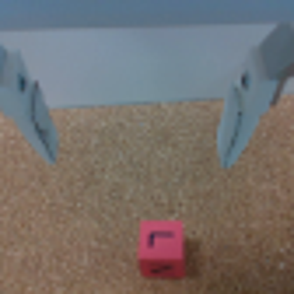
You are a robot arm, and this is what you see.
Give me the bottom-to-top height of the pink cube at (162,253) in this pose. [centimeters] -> 3.6
